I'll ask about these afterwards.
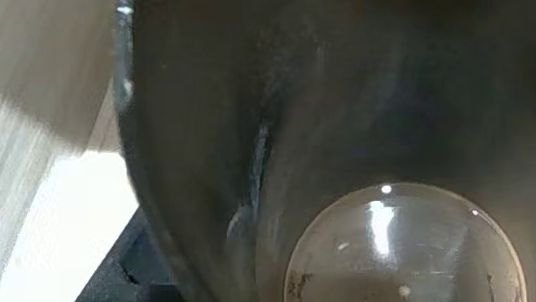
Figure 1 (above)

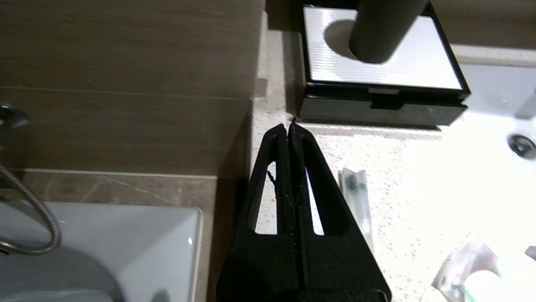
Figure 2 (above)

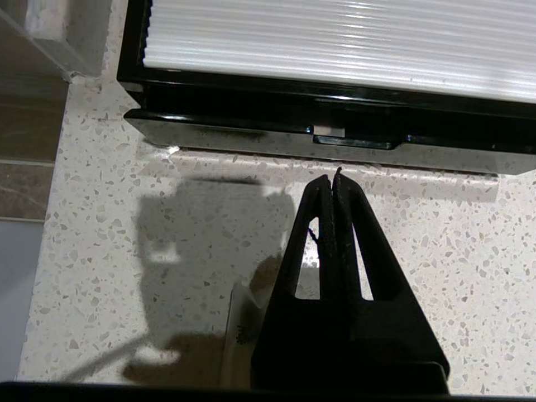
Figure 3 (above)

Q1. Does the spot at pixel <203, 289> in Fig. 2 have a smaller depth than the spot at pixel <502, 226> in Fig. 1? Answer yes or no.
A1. No.

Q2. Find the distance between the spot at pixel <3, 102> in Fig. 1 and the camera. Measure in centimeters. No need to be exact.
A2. 20

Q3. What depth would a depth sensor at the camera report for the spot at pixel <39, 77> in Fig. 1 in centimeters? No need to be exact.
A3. 22

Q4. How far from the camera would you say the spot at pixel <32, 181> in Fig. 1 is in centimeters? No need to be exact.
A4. 22

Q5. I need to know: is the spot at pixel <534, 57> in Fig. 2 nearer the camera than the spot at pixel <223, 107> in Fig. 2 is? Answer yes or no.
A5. No.

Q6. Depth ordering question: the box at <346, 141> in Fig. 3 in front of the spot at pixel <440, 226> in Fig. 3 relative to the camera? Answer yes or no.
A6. Yes.

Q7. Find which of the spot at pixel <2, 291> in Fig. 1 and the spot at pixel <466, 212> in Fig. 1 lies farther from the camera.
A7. spot at pixel <2, 291> in Fig. 1

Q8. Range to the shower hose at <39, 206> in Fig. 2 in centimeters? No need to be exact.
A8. 47

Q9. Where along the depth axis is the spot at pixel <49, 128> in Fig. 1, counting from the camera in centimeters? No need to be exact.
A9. 23

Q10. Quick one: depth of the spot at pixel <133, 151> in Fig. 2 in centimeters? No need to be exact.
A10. 58

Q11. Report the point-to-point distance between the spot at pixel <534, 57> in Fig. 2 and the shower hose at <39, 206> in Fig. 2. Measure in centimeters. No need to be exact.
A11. 90

